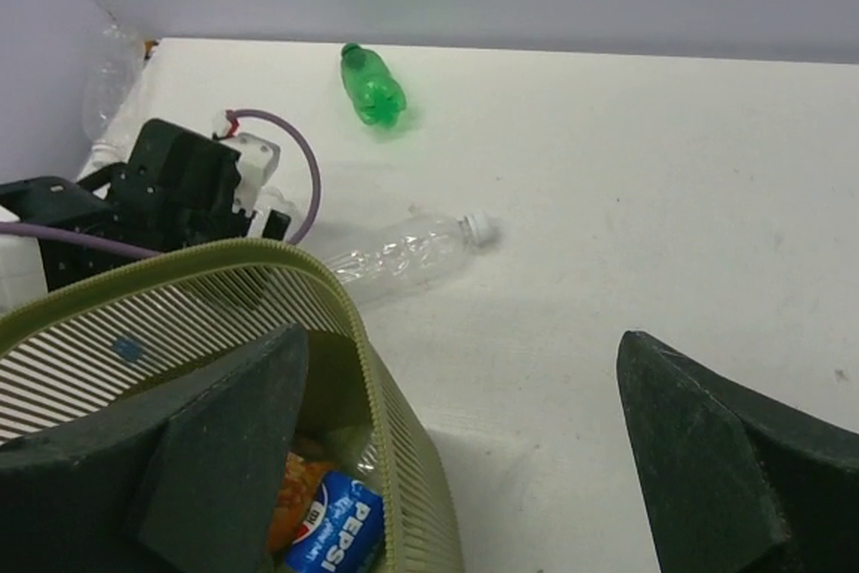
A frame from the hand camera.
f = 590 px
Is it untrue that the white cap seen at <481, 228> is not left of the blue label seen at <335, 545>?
No
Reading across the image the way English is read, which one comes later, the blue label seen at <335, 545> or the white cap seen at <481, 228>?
The white cap
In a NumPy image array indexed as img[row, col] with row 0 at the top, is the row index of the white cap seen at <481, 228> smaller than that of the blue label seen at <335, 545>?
Yes
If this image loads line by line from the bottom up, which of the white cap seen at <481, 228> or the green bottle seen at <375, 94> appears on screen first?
The white cap
